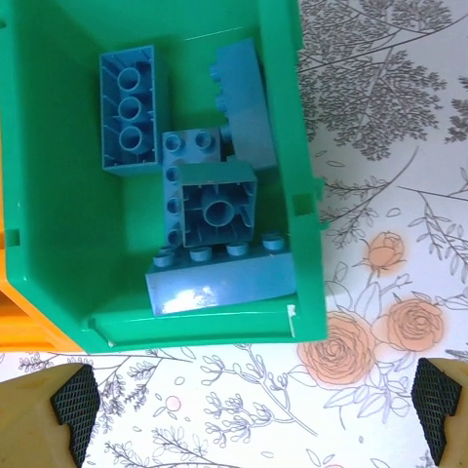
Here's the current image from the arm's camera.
Q: Should a hand pushing the blue brick at (134, 73) toward the gripper rest on its right side, camera's view?
A: no
Q: Would the blue brick at (134, 73) be in the half of this photo touching the neighbouring image if the neighbour went on the left?
A: yes
Q: Were the photo reflected across its vertical midline, where would the teal bin at (84, 226) end up, right or left?
A: right
Q: Which side of the frame should the arm head for if it wants to touch the teal bin at (84, 226): right or left?
A: left
